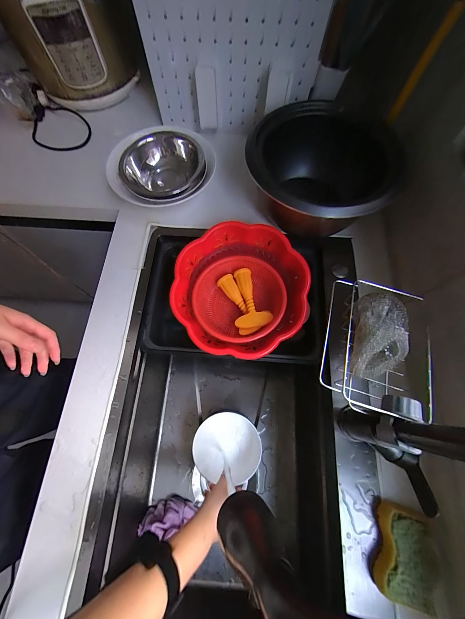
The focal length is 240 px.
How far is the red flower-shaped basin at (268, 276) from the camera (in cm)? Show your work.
Opposite edges: (169, 290), (309, 290)
Actual size ≈ 26.3 cm
Size in the image = 309 - 169 = 140 px
Distance from the camera = focal length × actual size / size in the image = 240 × 26.3 / 140 = 45.1 cm
